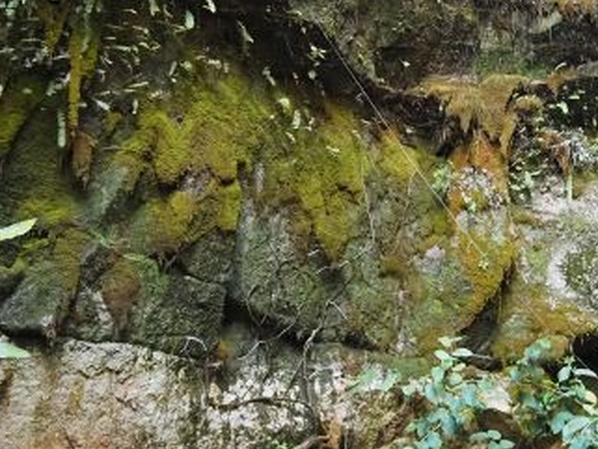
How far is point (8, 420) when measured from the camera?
4.43 metres

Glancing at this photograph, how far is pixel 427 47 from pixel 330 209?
64.0 inches

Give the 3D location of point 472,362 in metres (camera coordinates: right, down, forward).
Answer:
(1.10, 0.88, 5.28)

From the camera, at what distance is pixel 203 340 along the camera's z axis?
4919 millimetres

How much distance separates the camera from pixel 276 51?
553cm

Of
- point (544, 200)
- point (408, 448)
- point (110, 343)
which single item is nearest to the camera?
point (408, 448)

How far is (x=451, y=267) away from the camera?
546 centimetres

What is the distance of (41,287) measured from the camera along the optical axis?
460 cm

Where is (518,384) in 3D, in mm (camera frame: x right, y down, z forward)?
(868, 635, 3255)

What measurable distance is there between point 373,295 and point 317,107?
1307 mm

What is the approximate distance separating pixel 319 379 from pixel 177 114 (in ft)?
5.78

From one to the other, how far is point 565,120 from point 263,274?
2.60 metres

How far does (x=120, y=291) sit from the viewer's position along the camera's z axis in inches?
186

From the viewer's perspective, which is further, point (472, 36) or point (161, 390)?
point (472, 36)

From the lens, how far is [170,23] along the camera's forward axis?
5172 millimetres

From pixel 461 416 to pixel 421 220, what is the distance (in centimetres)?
261

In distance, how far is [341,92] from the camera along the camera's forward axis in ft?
19.1

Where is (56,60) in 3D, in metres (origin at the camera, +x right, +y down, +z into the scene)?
(-1.27, -0.88, 4.83)

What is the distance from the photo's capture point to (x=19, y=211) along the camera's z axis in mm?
4725

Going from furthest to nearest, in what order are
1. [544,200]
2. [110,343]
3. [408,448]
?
[544,200] > [110,343] > [408,448]

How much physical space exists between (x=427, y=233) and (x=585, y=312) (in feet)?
3.82

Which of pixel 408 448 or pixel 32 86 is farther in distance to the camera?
pixel 32 86
